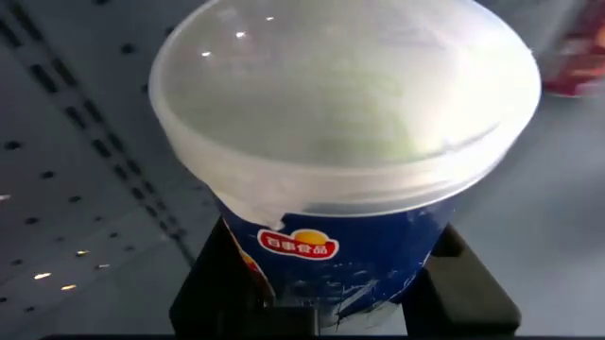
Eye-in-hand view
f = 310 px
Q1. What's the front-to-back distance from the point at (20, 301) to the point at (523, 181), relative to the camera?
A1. approx. 0.080 meters

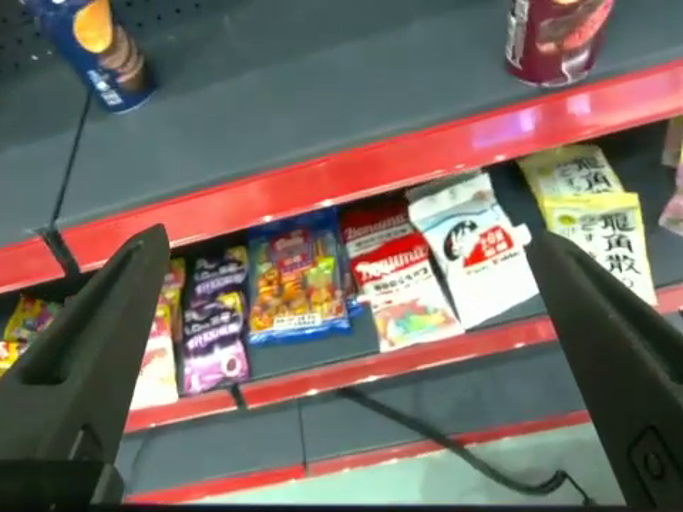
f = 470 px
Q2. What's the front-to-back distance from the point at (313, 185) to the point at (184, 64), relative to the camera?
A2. approx. 0.121 meters

